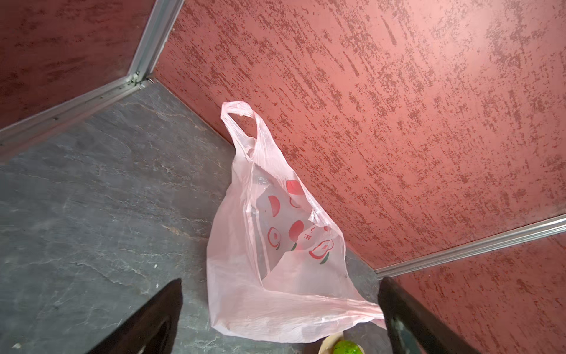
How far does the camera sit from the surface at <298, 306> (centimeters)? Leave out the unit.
23.5

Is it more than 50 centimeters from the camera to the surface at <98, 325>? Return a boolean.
false

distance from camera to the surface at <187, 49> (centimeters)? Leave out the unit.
49.5

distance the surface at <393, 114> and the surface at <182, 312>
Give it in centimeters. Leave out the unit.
60.9

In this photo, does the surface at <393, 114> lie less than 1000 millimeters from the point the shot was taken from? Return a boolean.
true

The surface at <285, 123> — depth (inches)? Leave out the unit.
22.6

